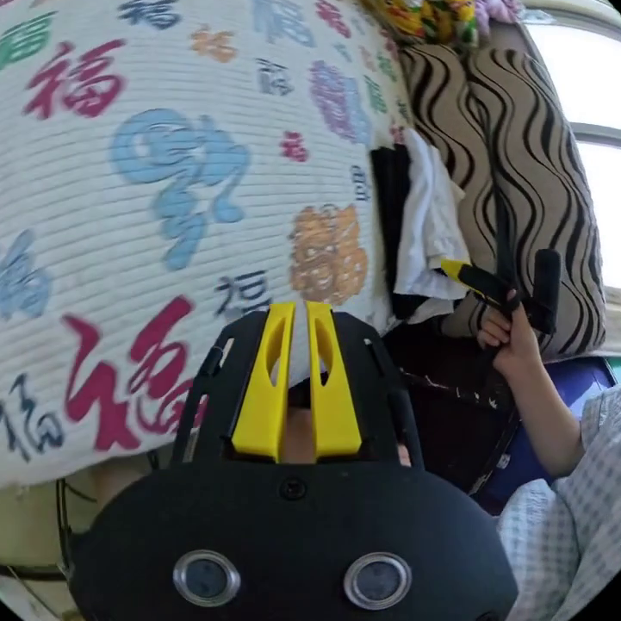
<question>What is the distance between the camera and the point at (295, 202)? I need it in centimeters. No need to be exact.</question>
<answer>That's 29 centimeters.</answer>
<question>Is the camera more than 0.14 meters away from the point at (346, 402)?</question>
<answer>No.</answer>
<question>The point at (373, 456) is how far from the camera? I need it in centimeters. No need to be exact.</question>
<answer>It's about 6 centimeters away.</answer>
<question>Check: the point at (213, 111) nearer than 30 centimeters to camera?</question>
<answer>Yes.</answer>
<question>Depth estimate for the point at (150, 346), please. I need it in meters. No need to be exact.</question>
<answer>It's 0.19 meters away.</answer>
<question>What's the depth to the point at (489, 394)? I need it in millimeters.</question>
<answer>It's roughly 428 millimeters from the lens.</answer>
